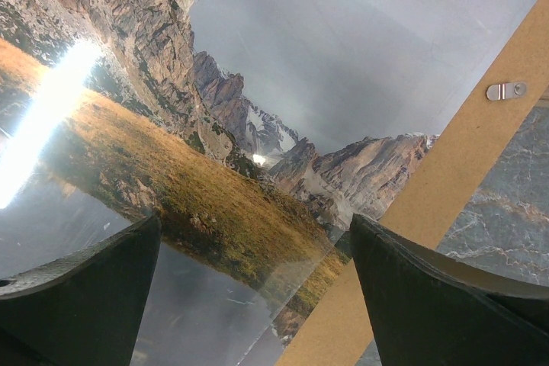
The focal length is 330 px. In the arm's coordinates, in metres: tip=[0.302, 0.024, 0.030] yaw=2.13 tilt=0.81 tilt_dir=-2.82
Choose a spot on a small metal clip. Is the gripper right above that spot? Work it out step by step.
Small metal clip: at (506, 91)
Going straight down, the gripper lands at: (249, 217)
Error right in the picture ≈ 0.128 m
Error up in the picture ≈ 0.061 m
Picture right, in the arm's axes = (cos(yaw), sin(yaw)) = (cos(2.13), sin(2.13)) = (-0.531, 0.848)
Picture up, in the arm's axes = (-sin(yaw), cos(yaw)) = (-0.848, -0.531)
Move = error right × picture right + error up × picture up = 0.128 × (-0.531, 0.848) + 0.061 × (-0.848, -0.531) = (-0.120, 0.076) m
Target = tip + move = (0.302, 0.024) + (-0.120, 0.076) = (0.182, 0.100) m
Distance to move = √((-0.120)² + 0.076²) = 0.142 m
Lined up (within 0.02 m)? 0.142 ≥ 0.02, so no
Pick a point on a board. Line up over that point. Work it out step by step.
Board: at (453, 168)
Going straight down, the gripper lands at: (249, 217)
Error right in the picture ≈ 0.105 m
Error up in the picture ≈ 0.022 m
Picture right, in the arm's axes = (cos(yaw), sin(yaw)) = (cos(2.13), sin(2.13)) = (-0.531, 0.848)
Picture up, in the arm's axes = (-sin(yaw), cos(yaw)) = (-0.848, -0.531)
Move = error right × picture right + error up × picture up = 0.105 × (-0.531, 0.848) + 0.022 × (-0.848, -0.531) = (-0.074, 0.077) m
Target = tip + move = (0.302, 0.024) + (-0.074, 0.077) = (0.228, 0.101) m
Distance to move = √((-0.074)² + 0.077²) = 0.107 m
Lined up to begin with (within 0.02 m)? 0.107 ≥ 0.02, so no
